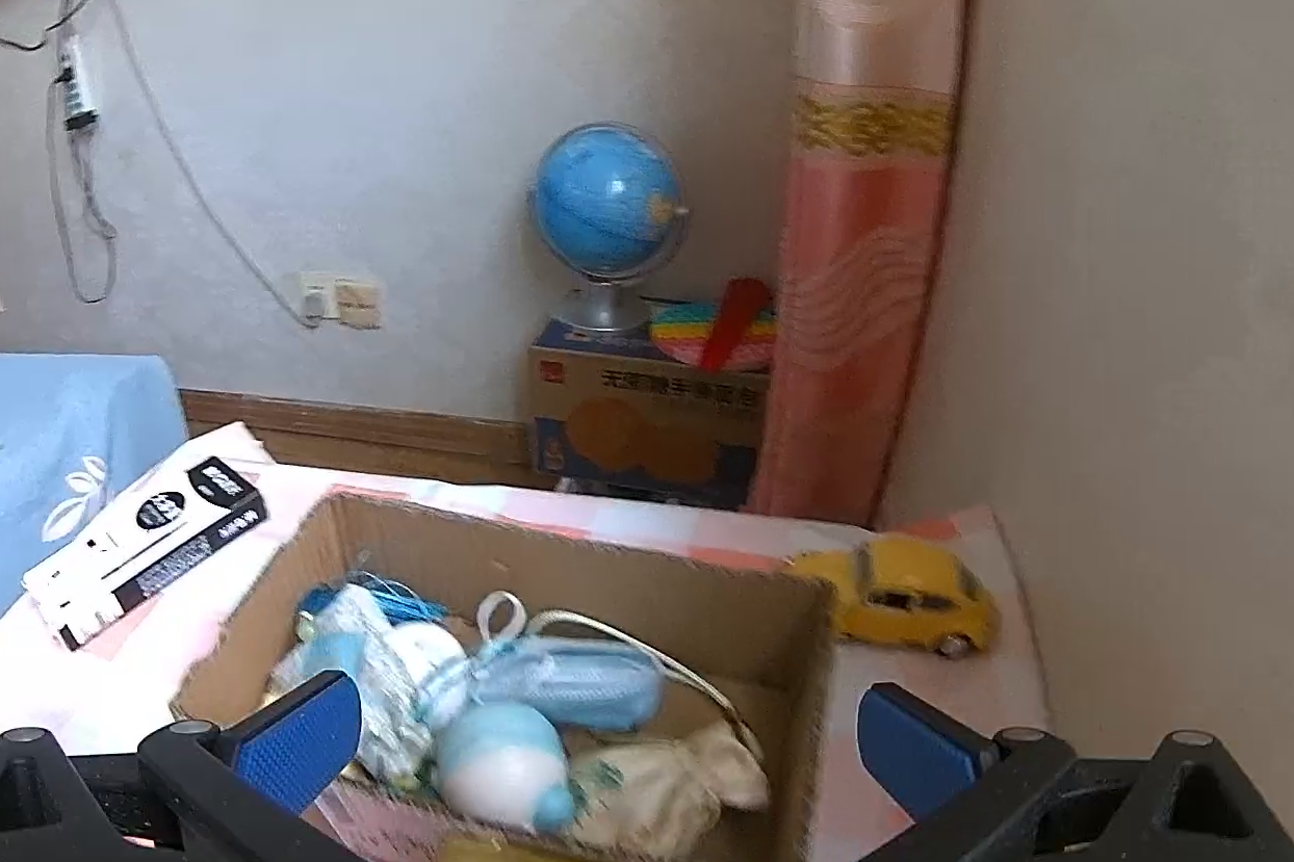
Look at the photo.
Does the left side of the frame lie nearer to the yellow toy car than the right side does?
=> no
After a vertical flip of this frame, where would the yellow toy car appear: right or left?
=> right
